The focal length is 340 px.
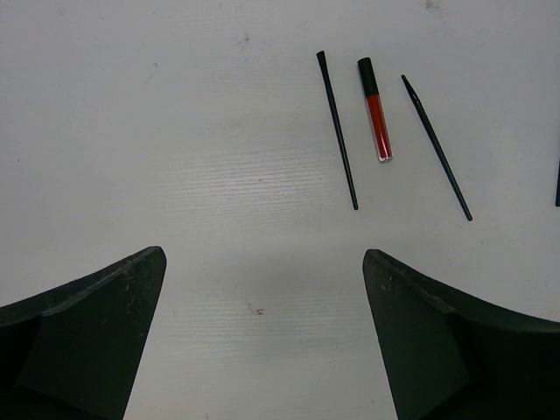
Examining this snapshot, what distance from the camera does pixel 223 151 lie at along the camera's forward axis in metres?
0.340

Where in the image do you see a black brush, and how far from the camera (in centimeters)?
(338,131), 33.8 centimeters

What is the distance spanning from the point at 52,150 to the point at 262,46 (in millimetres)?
235

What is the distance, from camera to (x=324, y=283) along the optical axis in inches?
13.25

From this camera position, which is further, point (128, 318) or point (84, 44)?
point (84, 44)

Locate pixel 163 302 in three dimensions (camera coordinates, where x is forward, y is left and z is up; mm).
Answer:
(337, 112, -86)

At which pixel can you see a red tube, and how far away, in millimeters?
(376, 109), 331 millimeters

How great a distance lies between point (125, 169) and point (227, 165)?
10.2 cm

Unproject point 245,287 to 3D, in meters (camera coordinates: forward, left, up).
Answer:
(0.337, 0.030, -0.071)

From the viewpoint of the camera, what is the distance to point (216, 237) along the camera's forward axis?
13.31 inches

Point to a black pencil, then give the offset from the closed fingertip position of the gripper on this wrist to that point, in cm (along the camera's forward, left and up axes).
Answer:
(436, 147), offset (18.9, -16.5, 8.5)

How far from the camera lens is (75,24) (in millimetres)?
344

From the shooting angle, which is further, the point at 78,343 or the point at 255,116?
the point at 255,116

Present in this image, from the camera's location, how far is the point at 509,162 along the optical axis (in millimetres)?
339

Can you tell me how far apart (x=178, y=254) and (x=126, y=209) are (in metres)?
0.068

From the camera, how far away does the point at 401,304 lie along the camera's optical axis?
4.17 inches

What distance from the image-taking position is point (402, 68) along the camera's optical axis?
342 mm

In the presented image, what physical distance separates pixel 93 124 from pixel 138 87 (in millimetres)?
59

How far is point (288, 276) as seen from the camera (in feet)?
1.105

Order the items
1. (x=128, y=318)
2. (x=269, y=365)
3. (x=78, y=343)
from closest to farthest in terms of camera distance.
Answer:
(x=78, y=343) → (x=128, y=318) → (x=269, y=365)
